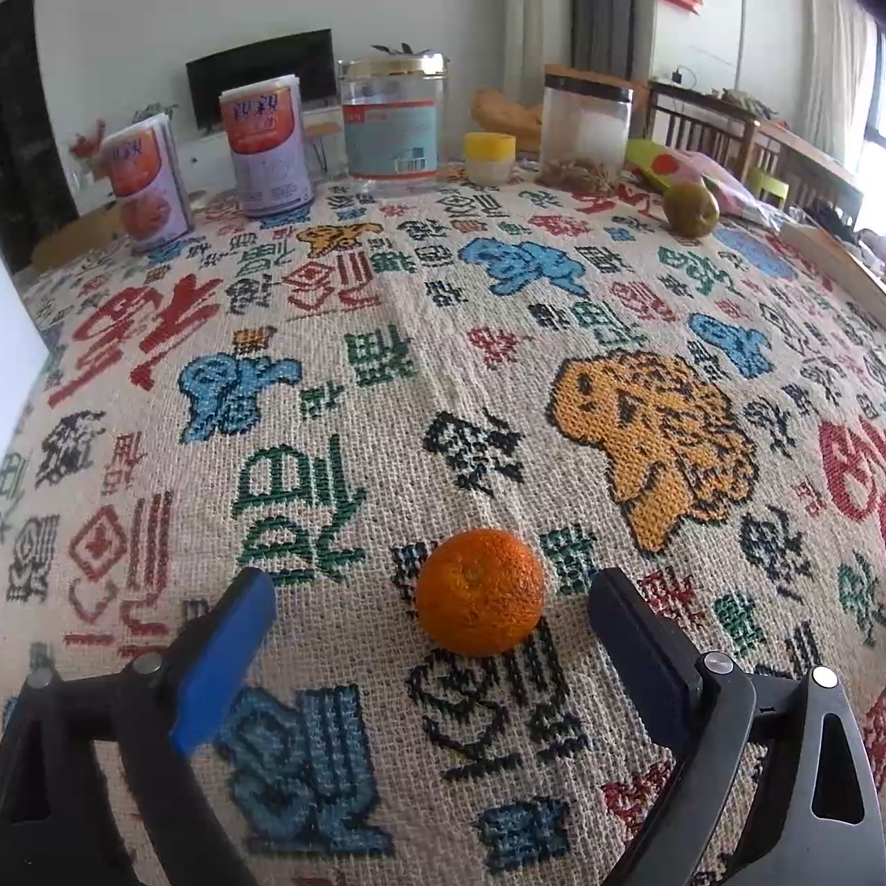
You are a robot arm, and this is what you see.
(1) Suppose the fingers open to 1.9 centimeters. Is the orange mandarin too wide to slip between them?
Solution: Yes
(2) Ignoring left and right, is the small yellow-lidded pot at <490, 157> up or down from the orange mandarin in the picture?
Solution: up
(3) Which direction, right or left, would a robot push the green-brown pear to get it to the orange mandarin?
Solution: left
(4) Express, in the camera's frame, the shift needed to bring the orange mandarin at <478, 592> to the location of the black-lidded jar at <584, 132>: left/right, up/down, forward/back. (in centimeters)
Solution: 13.2 right, 32.5 up, 19.2 forward
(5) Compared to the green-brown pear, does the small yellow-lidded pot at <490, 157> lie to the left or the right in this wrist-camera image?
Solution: left
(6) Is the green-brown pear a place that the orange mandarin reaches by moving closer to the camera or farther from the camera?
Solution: farther
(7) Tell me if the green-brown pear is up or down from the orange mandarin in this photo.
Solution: up
